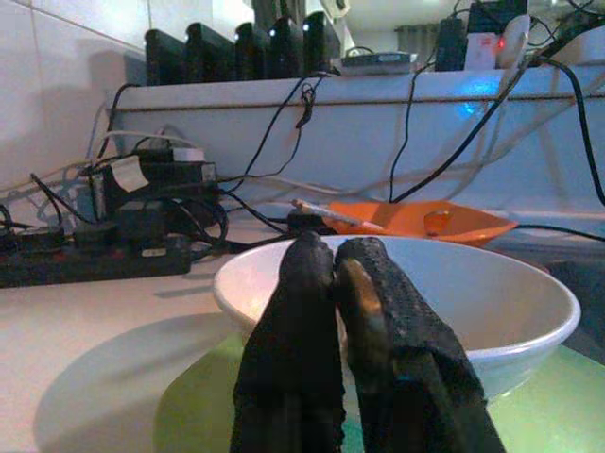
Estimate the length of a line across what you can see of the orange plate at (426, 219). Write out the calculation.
True size ≈ 19.6 cm
Edges: (329, 207), (511, 230)
Size in pixels = √((511 − 329)² + (230 − 207)²) = 183 px
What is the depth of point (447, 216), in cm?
44.9
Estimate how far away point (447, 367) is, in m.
0.060
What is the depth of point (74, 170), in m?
0.616
